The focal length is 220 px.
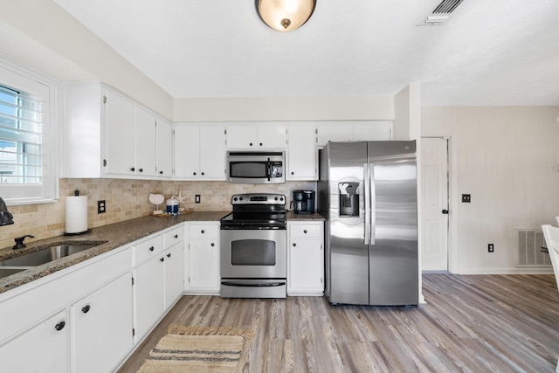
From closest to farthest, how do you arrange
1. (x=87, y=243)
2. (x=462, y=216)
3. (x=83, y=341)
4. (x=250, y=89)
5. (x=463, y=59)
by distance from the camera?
(x=83, y=341) → (x=87, y=243) → (x=463, y=59) → (x=250, y=89) → (x=462, y=216)

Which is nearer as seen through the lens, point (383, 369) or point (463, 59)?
point (383, 369)

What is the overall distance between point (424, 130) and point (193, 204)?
3573 mm

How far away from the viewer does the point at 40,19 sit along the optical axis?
1291mm

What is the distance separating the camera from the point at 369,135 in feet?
9.52

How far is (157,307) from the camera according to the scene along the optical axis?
2.01m

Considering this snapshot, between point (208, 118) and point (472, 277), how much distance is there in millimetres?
4324

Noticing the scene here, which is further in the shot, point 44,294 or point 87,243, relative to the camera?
point 87,243

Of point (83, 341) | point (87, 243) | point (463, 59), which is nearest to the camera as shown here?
point (83, 341)

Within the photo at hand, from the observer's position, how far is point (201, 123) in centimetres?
295

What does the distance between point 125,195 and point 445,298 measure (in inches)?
154

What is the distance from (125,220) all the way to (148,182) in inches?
25.6

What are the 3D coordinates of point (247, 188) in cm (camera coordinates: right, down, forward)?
(-47, 3, 320)

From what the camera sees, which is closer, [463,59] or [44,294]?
[44,294]

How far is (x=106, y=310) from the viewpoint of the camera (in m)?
1.42

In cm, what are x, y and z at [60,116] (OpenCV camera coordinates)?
(-175, -56, 174)

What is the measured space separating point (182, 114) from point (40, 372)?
2.68 meters

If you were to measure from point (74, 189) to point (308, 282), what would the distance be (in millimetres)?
2482

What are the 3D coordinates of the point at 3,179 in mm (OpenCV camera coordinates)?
(-1777, -45, 1399)

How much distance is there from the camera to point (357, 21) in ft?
4.99

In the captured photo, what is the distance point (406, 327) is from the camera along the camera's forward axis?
2.06 meters

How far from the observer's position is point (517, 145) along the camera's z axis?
321 centimetres

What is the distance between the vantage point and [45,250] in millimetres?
1485
